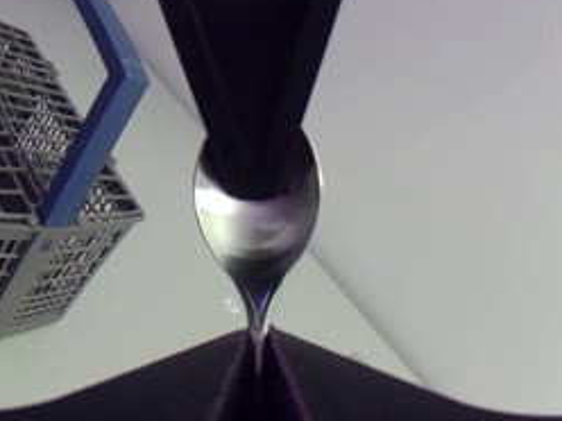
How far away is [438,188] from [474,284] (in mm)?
143

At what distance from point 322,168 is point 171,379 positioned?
0.715 meters

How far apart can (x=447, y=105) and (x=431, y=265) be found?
228 millimetres

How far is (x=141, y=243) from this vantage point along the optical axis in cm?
49.9

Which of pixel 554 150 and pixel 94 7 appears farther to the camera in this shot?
pixel 554 150

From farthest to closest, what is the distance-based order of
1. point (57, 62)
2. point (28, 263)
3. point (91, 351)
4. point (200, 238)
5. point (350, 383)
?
point (57, 62) > point (200, 238) > point (91, 351) > point (28, 263) > point (350, 383)

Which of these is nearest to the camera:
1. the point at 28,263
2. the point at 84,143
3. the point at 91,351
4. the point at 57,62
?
the point at 84,143

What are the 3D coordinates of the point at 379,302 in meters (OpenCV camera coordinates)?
(0.146, 0.136, 0.745)

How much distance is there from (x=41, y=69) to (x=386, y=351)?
1.881 ft

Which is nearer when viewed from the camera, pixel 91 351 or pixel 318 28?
pixel 318 28

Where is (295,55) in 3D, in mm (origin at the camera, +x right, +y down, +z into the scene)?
(3, -27, 88)

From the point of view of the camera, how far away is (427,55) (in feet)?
2.282

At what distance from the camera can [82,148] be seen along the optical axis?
222mm

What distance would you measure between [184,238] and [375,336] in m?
0.321

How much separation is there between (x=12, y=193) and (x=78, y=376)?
15.5 cm

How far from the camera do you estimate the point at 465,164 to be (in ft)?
2.238

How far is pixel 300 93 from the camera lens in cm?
9.3

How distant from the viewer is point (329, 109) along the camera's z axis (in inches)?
30.13

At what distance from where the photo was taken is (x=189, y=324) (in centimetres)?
45.8

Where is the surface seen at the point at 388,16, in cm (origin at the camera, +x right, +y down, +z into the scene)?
(16.1, -28.7, 71.7)

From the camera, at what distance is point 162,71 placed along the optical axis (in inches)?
35.52

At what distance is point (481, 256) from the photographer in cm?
67.7

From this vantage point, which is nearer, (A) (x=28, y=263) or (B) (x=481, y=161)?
(A) (x=28, y=263)
